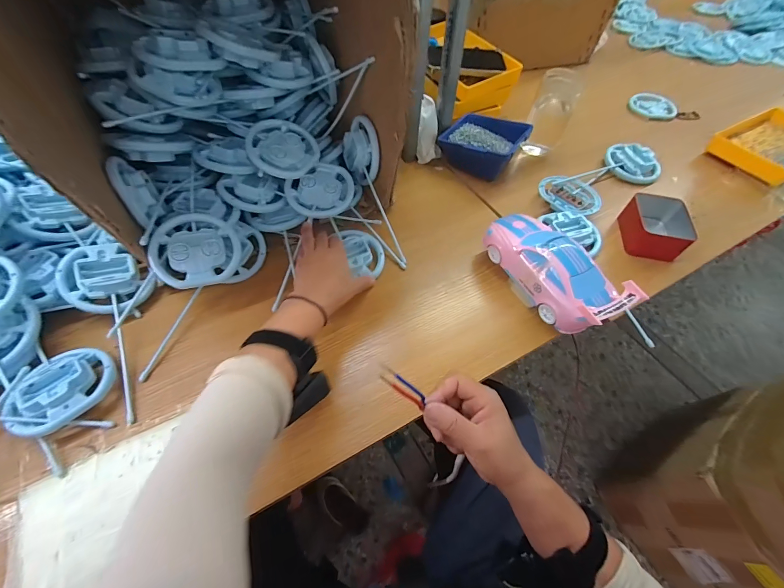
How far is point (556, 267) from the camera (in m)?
0.41
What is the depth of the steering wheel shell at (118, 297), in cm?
43.2
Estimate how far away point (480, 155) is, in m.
0.60
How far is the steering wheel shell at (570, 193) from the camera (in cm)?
57.7
